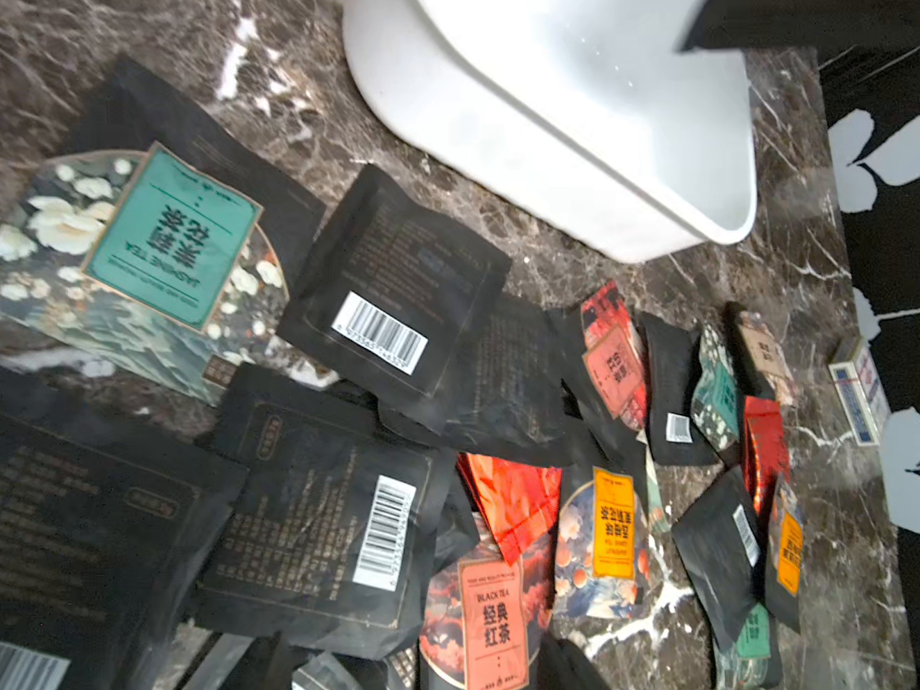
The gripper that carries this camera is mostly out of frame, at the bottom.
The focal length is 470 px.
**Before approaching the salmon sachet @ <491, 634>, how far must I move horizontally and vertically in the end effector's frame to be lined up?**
28 millimetres right; 86 millimetres down.

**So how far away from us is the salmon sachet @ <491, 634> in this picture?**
197 millimetres.

